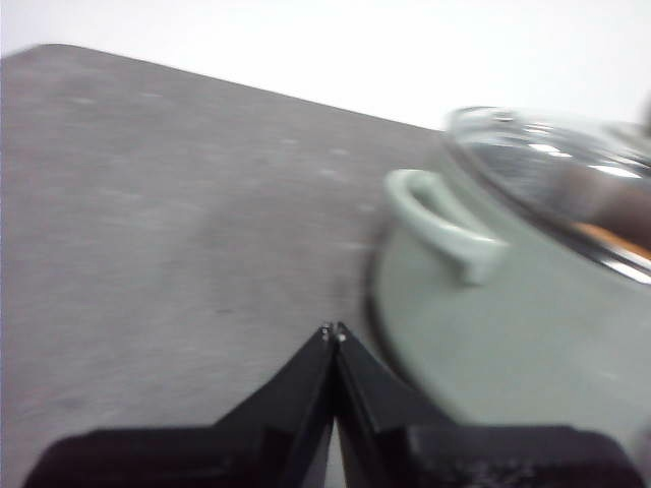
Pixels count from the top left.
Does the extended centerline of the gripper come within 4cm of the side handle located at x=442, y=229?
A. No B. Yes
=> A
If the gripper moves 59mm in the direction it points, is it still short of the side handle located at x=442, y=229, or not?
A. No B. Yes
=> B
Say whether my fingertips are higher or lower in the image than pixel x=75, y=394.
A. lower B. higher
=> B
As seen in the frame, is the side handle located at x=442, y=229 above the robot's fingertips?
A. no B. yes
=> B
